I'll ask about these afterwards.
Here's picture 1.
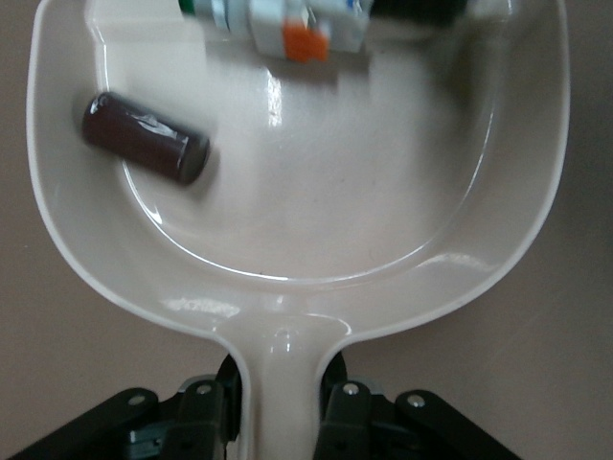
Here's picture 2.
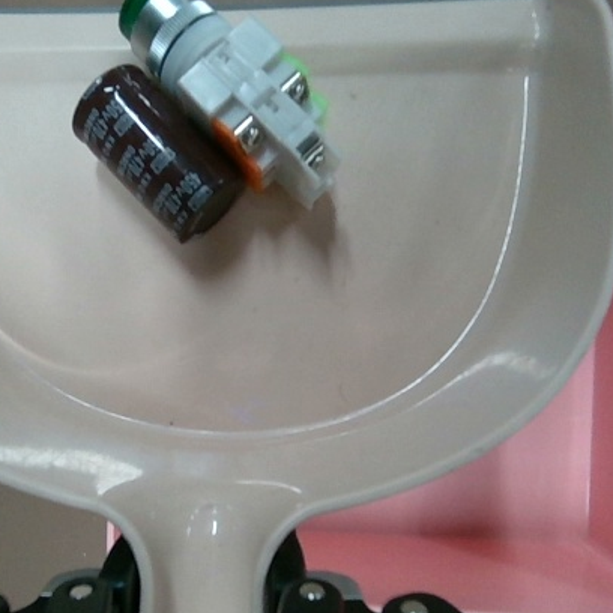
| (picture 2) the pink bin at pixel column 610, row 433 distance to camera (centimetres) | 37.2 |
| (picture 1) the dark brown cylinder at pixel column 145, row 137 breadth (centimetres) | 2.9 |
